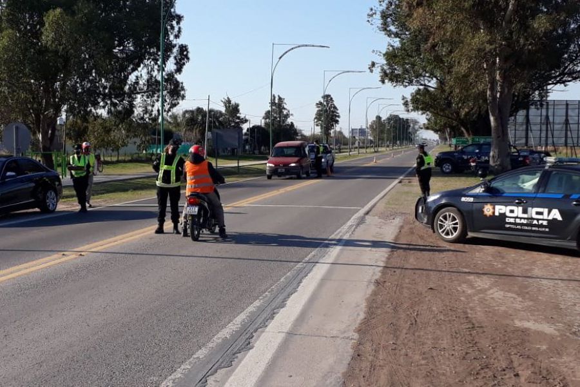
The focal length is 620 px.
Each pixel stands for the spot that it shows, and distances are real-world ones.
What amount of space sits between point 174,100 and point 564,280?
37.0 m

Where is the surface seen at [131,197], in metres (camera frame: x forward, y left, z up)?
(21.88, 5.58, -0.13)

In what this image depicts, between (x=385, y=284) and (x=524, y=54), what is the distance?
18.4 metres

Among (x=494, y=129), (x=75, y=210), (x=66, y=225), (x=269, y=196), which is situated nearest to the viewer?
(x=66, y=225)

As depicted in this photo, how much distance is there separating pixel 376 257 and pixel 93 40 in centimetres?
2862

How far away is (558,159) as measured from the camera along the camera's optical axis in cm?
1127

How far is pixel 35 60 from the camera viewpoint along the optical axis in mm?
33219

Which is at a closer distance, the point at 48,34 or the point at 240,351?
the point at 240,351

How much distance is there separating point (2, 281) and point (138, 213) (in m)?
8.27

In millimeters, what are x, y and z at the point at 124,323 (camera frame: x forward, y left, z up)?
(6129, 1634, -1284)

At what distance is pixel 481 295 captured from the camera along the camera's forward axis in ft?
24.1

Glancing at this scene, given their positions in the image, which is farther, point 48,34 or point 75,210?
point 48,34

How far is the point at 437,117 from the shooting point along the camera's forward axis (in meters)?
54.7

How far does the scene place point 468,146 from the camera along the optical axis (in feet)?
117

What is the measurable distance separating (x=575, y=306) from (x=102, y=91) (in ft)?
117

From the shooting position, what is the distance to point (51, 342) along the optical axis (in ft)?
18.2

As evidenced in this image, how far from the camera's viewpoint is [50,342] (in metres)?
5.53

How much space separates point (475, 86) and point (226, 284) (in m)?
21.4

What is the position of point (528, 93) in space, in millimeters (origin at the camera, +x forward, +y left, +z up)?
(41312, -15865, 6634)

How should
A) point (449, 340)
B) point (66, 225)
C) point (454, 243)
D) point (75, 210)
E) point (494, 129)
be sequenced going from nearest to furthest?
1. point (449, 340)
2. point (454, 243)
3. point (66, 225)
4. point (75, 210)
5. point (494, 129)

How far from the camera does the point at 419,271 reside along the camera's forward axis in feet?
28.6

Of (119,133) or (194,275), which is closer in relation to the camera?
(194,275)

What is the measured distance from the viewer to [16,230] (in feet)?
42.7
